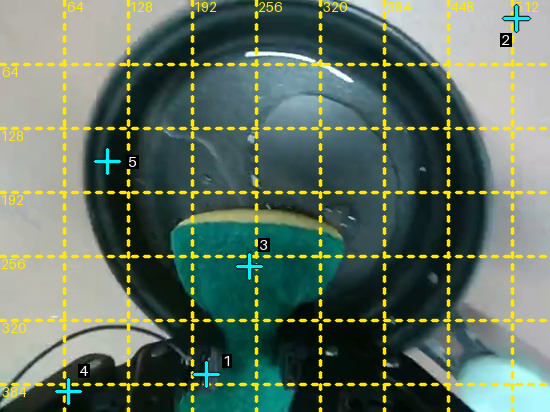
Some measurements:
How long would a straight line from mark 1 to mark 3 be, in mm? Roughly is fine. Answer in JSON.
{"value_mm": 38}
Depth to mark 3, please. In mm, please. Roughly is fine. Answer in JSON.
{"value_mm": 123}
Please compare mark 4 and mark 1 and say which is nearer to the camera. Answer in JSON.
{"value": "mark 4"}
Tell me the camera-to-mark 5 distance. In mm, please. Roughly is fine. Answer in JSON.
{"value_mm": 148}
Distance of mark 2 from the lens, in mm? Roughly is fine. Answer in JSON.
{"value_mm": 117}
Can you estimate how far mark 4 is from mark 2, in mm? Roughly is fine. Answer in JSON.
{"value_mm": 182}
